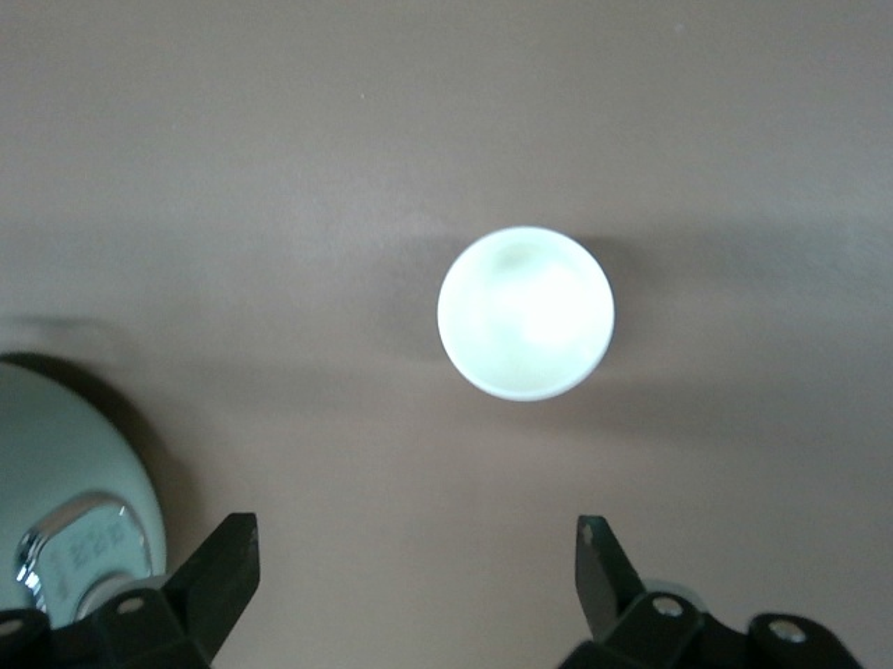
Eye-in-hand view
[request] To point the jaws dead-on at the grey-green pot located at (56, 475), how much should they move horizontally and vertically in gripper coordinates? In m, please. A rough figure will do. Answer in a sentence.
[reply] Go 0.21 metres left and 0.03 metres down.
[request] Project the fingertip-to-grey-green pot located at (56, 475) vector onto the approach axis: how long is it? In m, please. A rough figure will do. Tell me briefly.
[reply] 0.14 metres along the approach axis.
